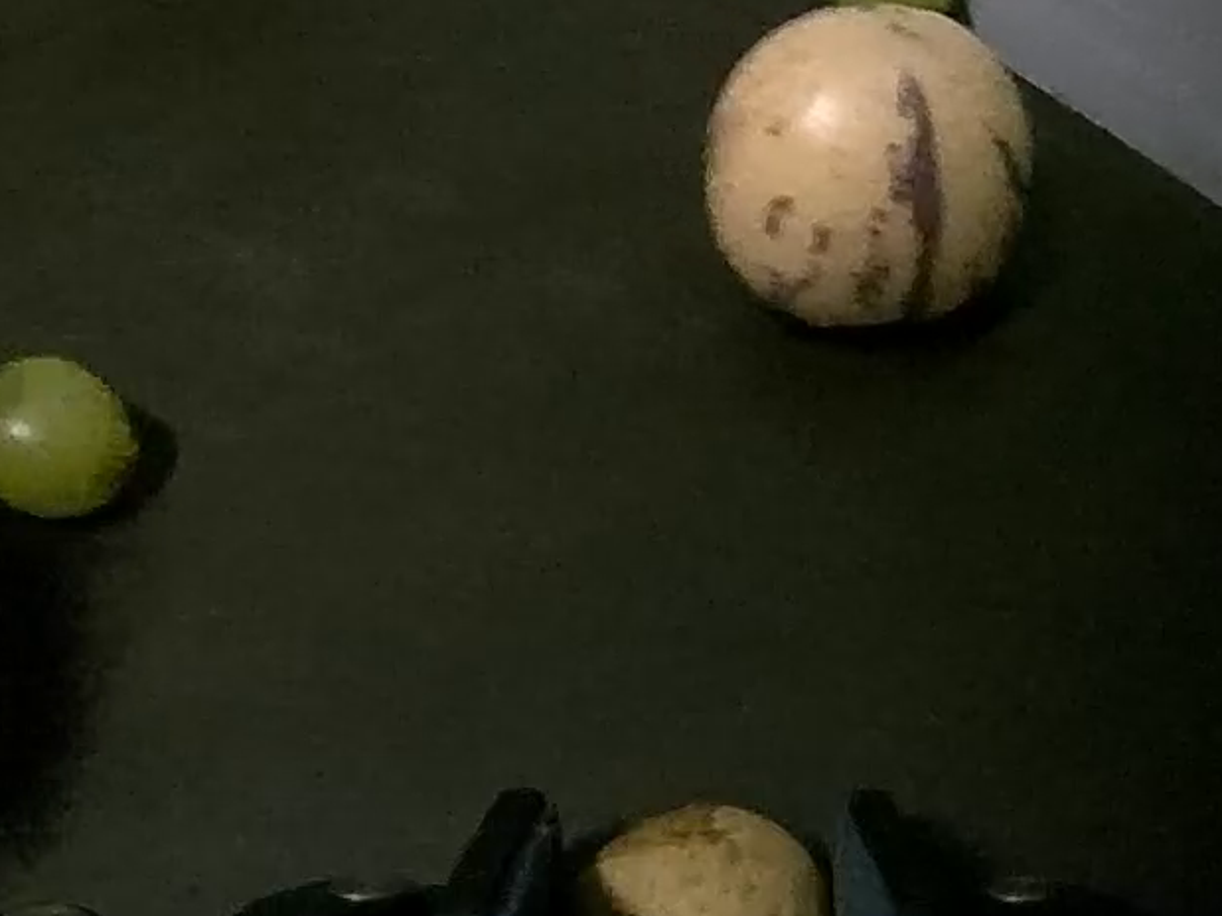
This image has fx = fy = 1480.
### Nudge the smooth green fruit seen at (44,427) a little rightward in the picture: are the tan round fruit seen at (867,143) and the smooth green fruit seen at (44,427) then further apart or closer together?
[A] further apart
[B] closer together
[B] closer together

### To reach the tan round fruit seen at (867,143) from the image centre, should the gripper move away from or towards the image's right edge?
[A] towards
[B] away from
[A] towards

